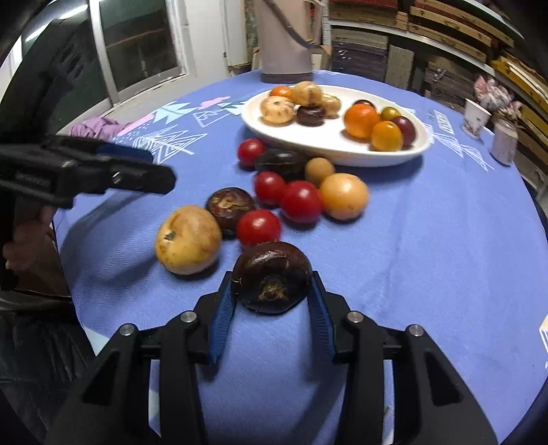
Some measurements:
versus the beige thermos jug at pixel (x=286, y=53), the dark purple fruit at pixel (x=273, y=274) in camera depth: closer
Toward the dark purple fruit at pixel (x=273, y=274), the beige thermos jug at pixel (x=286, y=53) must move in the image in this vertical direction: down.
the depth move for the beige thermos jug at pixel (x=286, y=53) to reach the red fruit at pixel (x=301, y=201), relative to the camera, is closer
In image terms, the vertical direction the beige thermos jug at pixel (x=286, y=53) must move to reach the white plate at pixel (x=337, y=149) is down.
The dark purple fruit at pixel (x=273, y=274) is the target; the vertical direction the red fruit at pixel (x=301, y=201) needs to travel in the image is down.
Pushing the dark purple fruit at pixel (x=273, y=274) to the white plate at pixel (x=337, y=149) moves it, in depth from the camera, farther
